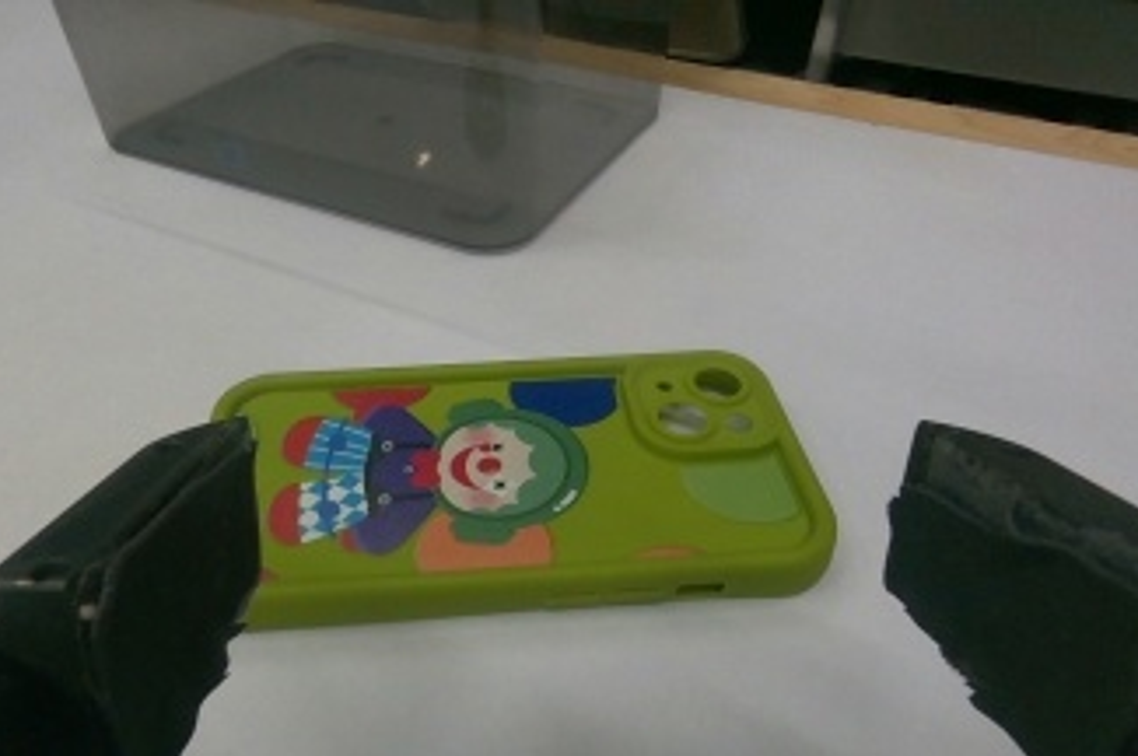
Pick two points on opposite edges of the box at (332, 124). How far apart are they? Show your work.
Real span ~ 24.7 cm
Edge pixels: (103, 124), (649, 124)
Apparent span = 649 - 103 = 546 px
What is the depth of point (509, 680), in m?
0.161
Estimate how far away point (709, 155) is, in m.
0.338
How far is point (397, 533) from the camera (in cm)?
17.5
